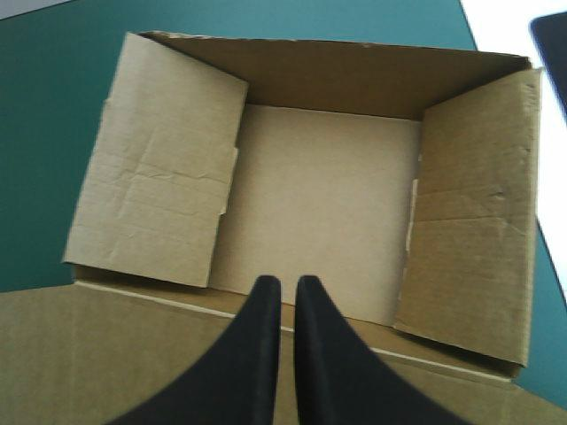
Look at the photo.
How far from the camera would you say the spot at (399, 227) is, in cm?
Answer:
37
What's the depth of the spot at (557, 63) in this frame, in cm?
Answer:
38
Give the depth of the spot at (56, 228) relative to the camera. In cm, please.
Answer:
42
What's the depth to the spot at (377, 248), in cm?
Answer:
37
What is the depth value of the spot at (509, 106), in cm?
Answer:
28
